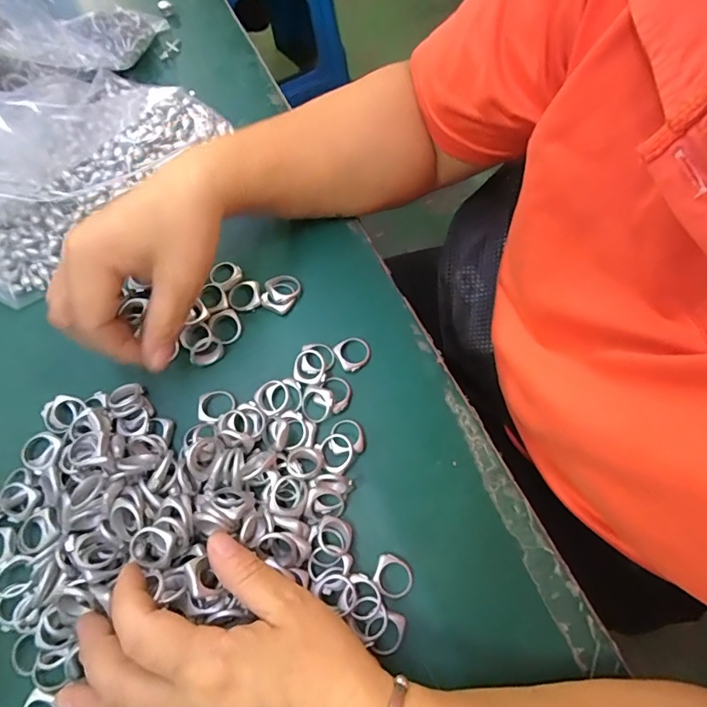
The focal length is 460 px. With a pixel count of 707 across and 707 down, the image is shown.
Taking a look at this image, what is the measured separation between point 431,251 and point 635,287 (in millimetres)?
276

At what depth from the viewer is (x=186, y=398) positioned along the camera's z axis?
29.6cm

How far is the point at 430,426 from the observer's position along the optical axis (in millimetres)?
285

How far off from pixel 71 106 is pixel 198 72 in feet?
0.345

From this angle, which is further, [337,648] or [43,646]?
[43,646]

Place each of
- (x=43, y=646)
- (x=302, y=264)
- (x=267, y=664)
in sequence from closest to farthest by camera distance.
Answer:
(x=267, y=664)
(x=43, y=646)
(x=302, y=264)

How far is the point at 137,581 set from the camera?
0.217 m

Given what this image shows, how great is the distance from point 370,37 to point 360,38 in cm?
2.9

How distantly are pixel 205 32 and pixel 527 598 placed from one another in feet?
1.645

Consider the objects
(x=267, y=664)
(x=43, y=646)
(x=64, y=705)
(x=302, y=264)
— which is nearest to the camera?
(x=267, y=664)

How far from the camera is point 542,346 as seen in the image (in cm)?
26.0

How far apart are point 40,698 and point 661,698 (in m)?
0.302

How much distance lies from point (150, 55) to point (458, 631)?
49.4 centimetres

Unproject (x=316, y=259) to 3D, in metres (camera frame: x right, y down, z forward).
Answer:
(-0.026, -0.068, 0.328)

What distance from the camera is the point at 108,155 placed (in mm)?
346

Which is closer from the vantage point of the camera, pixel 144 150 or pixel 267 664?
pixel 267 664

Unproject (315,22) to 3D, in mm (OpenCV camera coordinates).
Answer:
(-81, -695, 962)

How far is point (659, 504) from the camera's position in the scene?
18.3cm

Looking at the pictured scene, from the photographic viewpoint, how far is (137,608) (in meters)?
0.204

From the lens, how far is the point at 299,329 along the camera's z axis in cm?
30.8

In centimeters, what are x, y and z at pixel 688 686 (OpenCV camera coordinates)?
(15.6, 15.5, 21.3)

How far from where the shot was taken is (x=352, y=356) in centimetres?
29.9

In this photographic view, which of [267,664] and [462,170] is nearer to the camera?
[267,664]
